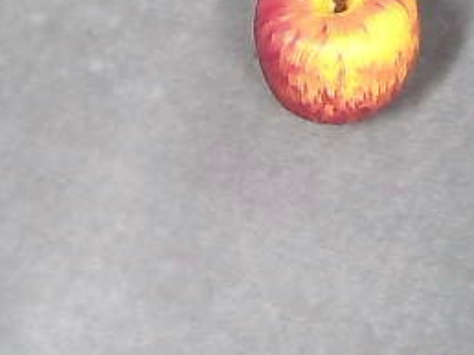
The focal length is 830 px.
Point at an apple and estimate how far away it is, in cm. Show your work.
Position in the image: (337, 24)
Edges: (254, 31), (417, 31)
Apparent size = 417 − 254 = 163 px
Physical size ≈ 6.7 cm
Distance = focal length × physical size / apparent size = 830 × 6.7 / 163 = 34.1 cm
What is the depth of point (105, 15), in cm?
45.4
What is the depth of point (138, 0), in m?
0.451
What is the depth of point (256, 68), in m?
0.415
